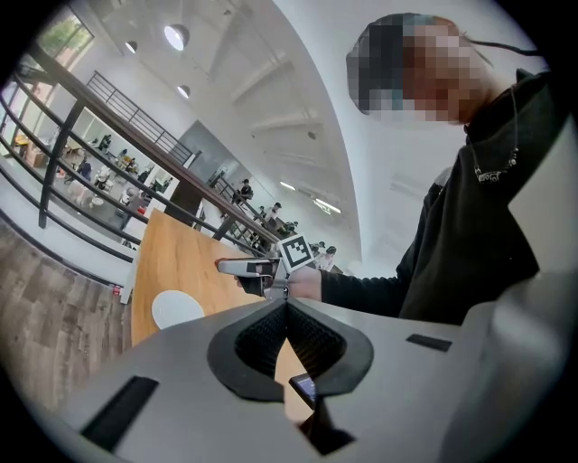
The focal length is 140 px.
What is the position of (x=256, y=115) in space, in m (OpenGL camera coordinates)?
(-0.969, 3.524, -3.283)

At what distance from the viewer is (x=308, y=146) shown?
9.991 ft

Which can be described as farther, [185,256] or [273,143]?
[273,143]

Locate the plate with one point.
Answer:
(178, 310)

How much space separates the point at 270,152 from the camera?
4755mm

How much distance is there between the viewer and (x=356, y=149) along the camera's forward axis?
1147 millimetres

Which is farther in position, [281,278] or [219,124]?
[219,124]

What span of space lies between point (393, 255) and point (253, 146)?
6153 mm

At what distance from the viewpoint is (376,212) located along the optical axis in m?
2.278

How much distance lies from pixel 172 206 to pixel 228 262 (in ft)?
2.246

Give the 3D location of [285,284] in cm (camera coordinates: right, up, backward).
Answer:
(-0.5, -10.1, -26.1)

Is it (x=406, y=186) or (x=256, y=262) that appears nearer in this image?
(x=256, y=262)

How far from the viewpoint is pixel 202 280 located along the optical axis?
1.600 ft

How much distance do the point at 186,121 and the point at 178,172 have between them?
5074 mm

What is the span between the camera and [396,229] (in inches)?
118.99

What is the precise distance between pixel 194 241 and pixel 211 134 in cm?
519.6

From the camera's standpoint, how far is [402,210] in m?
2.431

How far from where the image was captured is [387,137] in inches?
52.25
